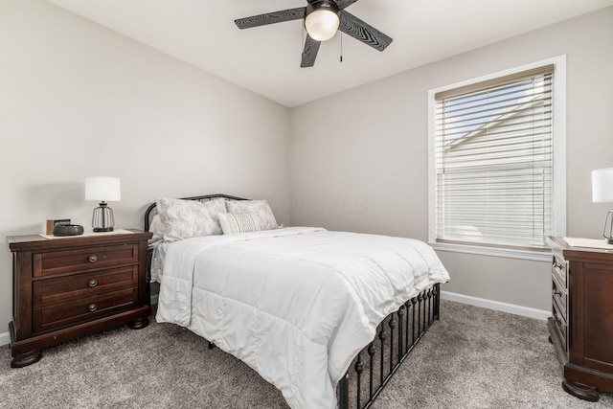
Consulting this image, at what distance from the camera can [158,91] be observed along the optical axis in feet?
9.67

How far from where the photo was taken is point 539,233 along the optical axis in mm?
2549

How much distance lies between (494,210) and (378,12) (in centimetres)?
220

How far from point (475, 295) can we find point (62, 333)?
3.62m

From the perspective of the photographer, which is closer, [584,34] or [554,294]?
[554,294]

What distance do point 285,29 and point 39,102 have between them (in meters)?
2.16

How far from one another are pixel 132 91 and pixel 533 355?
4103mm

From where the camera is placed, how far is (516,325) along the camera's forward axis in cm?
239

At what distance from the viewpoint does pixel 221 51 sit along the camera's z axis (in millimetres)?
2934

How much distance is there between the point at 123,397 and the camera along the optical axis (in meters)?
1.48

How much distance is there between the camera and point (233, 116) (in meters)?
3.70

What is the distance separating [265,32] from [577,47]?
274cm

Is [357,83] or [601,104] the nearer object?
[601,104]

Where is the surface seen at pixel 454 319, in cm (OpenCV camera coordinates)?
(137, 106, 251)

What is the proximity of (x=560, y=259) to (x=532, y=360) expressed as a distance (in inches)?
28.6

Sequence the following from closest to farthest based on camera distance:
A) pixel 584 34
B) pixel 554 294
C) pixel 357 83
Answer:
1. pixel 554 294
2. pixel 584 34
3. pixel 357 83

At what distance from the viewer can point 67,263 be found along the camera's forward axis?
1.95 metres

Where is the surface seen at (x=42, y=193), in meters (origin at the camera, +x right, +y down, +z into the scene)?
(-2.15, -0.09, 2.21)

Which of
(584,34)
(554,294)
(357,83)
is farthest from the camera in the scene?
(357,83)

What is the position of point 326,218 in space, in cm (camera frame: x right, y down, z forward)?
(30, 22, 411)

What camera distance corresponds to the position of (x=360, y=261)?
1.54m

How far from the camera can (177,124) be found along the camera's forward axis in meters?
3.11

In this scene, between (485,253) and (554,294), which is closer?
(554,294)
